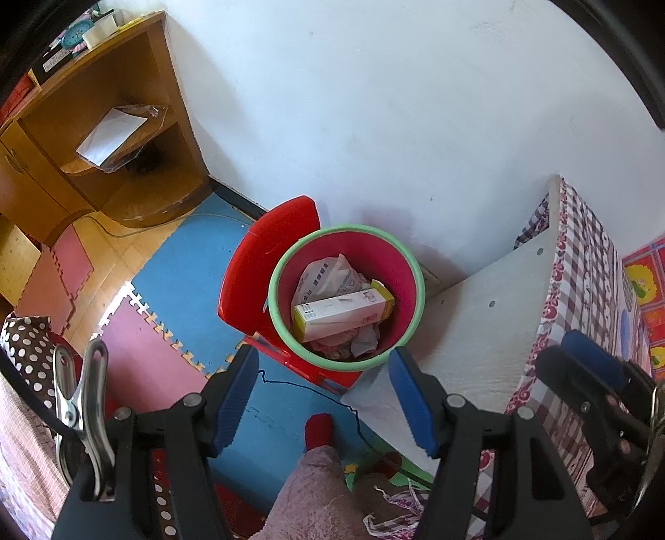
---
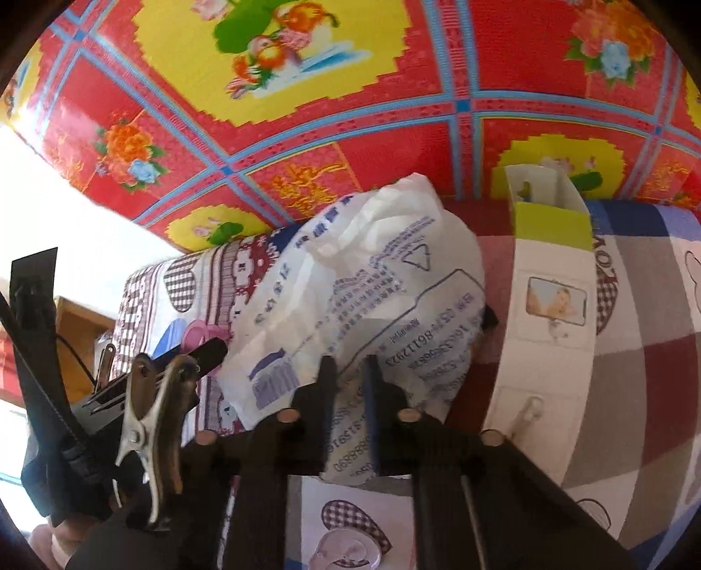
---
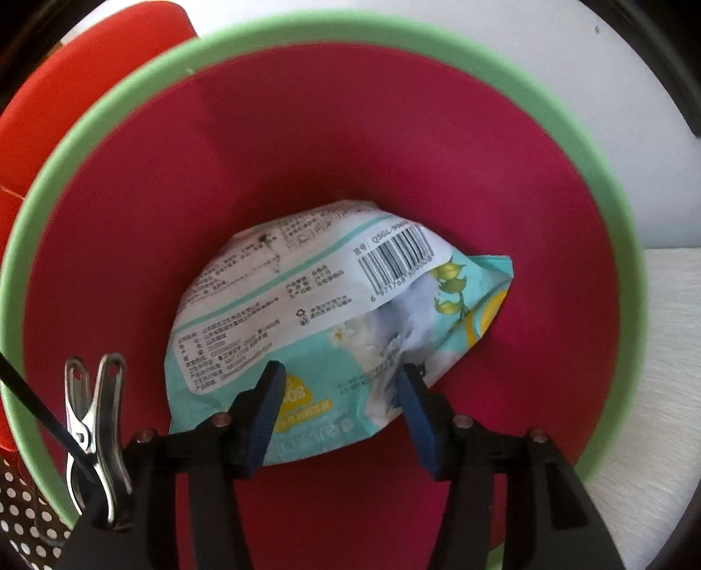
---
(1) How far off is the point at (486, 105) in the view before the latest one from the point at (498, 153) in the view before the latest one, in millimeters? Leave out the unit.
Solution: 38
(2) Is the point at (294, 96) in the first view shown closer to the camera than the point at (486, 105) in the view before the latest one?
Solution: no
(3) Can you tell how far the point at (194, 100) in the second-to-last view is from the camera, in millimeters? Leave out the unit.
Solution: 95
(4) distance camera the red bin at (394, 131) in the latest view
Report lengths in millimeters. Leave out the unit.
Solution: 108
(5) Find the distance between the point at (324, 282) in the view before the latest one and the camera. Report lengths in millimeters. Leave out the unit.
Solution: 140
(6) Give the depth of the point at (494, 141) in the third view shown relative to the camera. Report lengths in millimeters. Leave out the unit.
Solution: 84
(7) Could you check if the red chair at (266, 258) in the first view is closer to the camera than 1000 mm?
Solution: yes
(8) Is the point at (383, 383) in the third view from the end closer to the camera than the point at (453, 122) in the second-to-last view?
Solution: no
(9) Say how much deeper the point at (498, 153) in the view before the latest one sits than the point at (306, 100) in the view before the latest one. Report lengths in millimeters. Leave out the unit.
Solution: 22
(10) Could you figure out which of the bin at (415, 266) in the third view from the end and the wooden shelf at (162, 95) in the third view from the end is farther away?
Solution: wooden shelf
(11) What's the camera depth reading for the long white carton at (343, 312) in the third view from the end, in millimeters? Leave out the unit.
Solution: 423
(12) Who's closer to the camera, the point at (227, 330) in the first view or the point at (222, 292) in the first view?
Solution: point at (222, 292) in the first view
